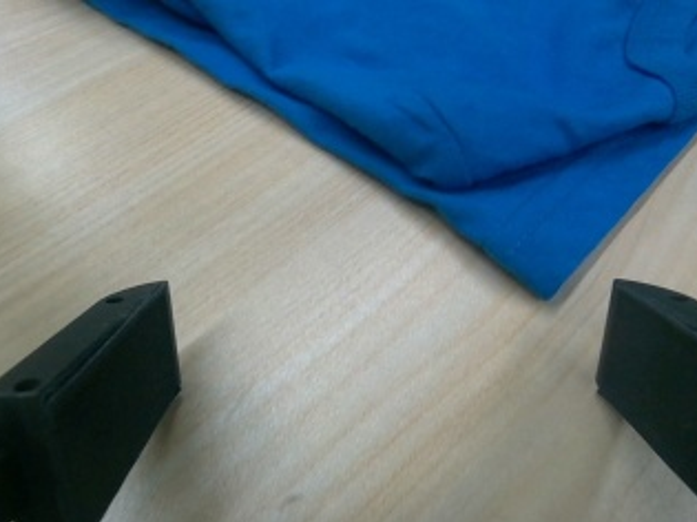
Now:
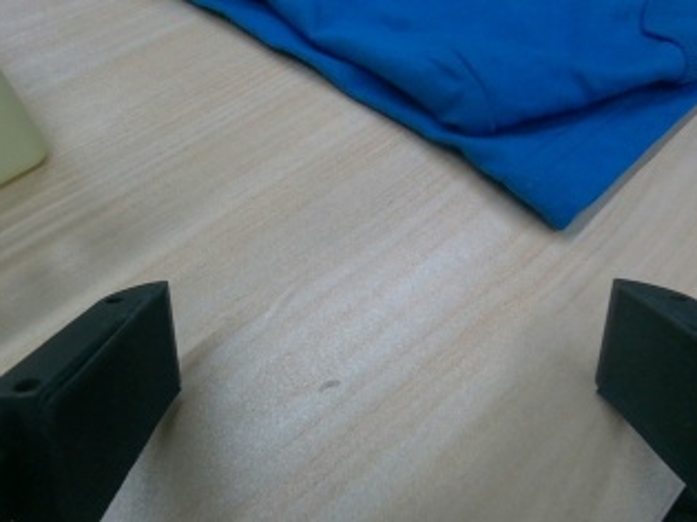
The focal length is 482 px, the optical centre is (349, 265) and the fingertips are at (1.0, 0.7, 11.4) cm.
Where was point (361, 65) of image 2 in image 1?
[325, 109]
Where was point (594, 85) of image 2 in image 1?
[578, 131]
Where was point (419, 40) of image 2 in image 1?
[385, 83]
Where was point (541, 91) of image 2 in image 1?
[520, 141]
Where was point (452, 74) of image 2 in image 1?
[423, 124]
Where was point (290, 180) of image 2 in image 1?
[248, 245]
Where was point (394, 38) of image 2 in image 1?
[360, 76]
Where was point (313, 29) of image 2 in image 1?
[271, 67]
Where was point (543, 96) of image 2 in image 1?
[523, 146]
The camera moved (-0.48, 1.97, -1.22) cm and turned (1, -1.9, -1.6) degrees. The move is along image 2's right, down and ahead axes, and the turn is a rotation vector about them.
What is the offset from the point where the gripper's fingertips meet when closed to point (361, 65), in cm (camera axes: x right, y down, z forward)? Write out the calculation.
Same point in image 1: (325, 109)
Lens distortion: small
With the camera's turn undone = (325, 109) rotated by (-1, 1.9, 1.6) degrees = (345, 118)
Shift in y = 118 - 65 = 53 px
Pixels from centre = 118 - 265 = -147 px
Depth = (focal length · move down - pixels from centre · move ahead) / shift = (482 · 1.97 - (-147) · (-1.22)) / 53 = (949.54 - 179.34) / 53 = 770.2 / 53 = 14.5 cm
Right of the camera = (x - centre x) · depth / focal length = (361 - 349) · 14.5 / 482 = 0.4 cm
Down from the camera = (y - centre y) · depth / focal length = (65 - 265) · 14.5 / 482 = -6.0 cm
From the fingertips = (right, down, depth) - fingertips = (0.4, -6.0, 14.5) - (1.0, 0.7, 11.4) = (-0.6, -6.7, 3.1) cm
Would closing now pinch that exact spot? no
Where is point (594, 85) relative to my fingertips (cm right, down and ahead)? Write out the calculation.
Same point in image 1: (578, 131)
Lens distortion: small
With the camera's turn undone = (578, 131) rotated by (-1, 1.9, 1.6) degrees = (600, 145)
Shift in y = 145 - 85 = 60 px
Pixels from centre = 145 - 265 = -120 px
Depth = (focal length · move down - pixels from centre · move ahead) / shift = (482 · 1.97 - (-120) · (-1.22)) / 60 = (949.54 - 146.4) / 60 = 803.14 / 60 = 13.4 cm
Right of the camera = (x - centre x) · depth / focal length = (594 - 349) · 13.4 / 482 = 6.8 cm
Down from the camera = (y - centre y) · depth / focal length = (85 - 265) · 13.4 / 482 = -5.0 cm
From the fingertips = (right, down, depth) - fingertips = (6.8, -5.0, 13.4) - (1.0, 0.7, 11.4) = (5.8, -5.7, 2.0) cm
Would closing now pinch that exact spot? no
